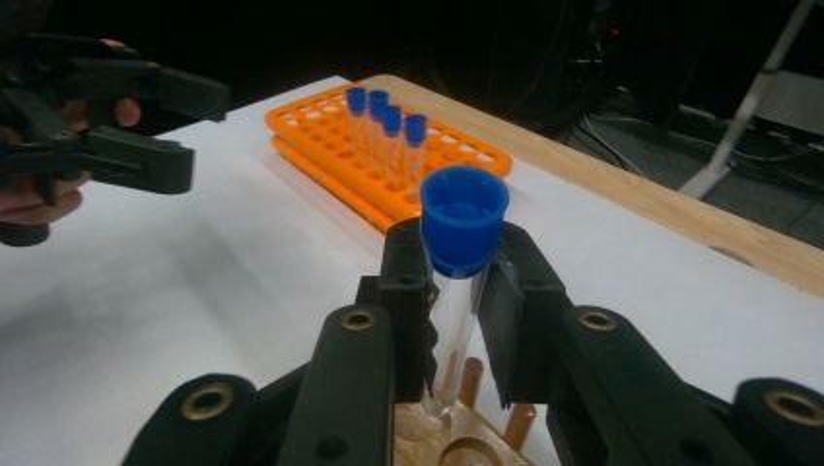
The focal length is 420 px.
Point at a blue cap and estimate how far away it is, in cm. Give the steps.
Position in the image: (465, 195)
Edge pixels: (464, 166), (464, 276)
Apparent size = 276 - 166 = 110 px
Actual size: about 2.0 cm
Depth = focal length * actual size / apparent size = 420 * 2.0 / 110 = 7.6 cm
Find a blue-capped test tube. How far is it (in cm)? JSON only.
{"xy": [356, 92], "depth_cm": 32.3}
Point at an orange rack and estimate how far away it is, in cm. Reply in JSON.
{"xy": [308, 123], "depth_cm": 43.2}
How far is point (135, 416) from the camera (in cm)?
25.1
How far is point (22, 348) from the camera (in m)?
0.287
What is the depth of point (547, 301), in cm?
7.2
